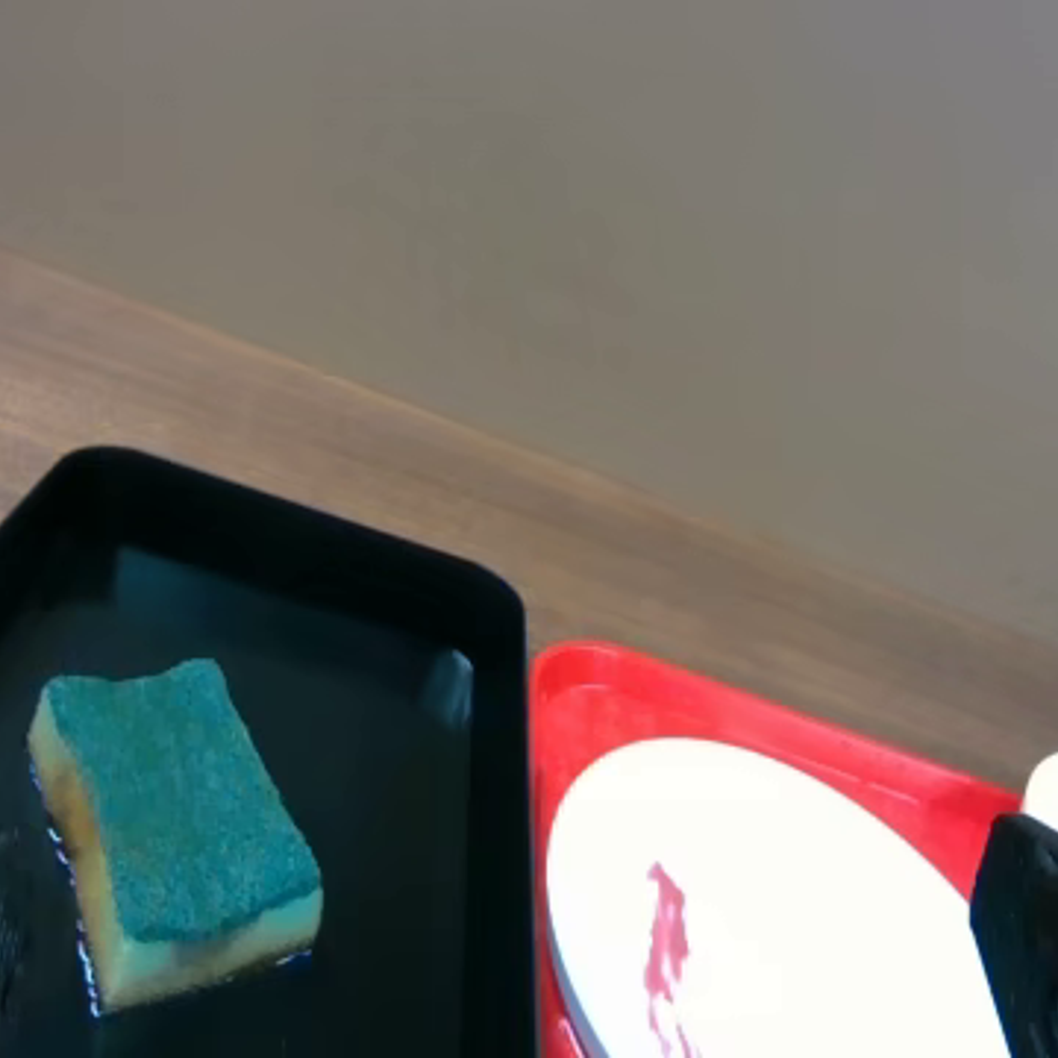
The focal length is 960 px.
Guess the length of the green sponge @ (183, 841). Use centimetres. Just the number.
9.0
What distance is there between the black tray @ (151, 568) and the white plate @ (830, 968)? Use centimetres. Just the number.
29.5
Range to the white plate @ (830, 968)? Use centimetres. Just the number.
33.6
